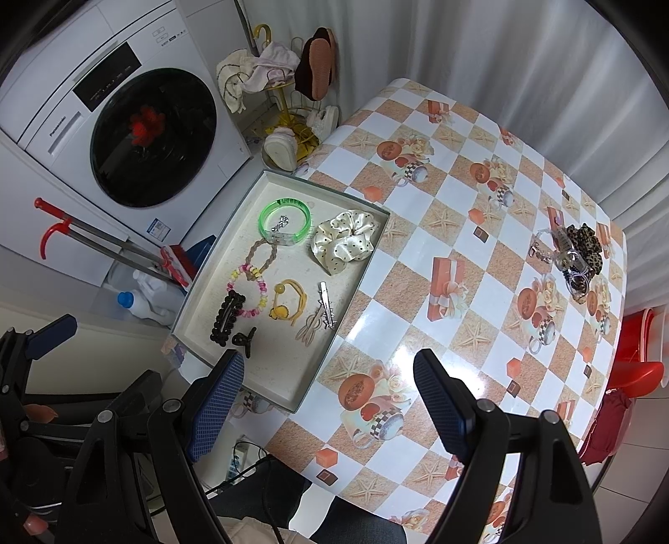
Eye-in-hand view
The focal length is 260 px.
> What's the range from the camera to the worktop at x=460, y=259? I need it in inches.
13.8 inches
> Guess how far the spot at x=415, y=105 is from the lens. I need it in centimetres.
44.1 centimetres
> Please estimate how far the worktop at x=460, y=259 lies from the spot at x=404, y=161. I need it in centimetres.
19.7 centimetres
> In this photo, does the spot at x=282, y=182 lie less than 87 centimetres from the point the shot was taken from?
yes
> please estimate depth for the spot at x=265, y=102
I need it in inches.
45.6 inches
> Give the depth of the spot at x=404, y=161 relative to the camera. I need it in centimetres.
40.1 centimetres
